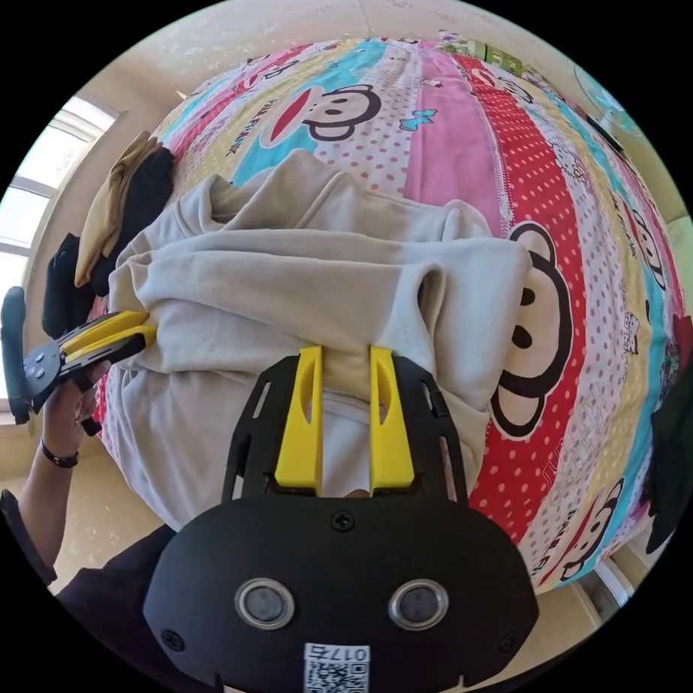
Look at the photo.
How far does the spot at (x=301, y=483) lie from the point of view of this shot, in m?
It's 0.057 m away.
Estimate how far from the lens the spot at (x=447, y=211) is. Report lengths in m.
Somewhere near 0.174 m.
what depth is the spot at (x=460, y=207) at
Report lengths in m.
0.174 m or so.
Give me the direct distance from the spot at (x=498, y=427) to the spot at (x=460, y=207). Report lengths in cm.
Roughly 21.6 cm.
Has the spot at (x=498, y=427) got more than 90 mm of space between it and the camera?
Yep.
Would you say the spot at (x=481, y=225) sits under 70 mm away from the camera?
Nope.
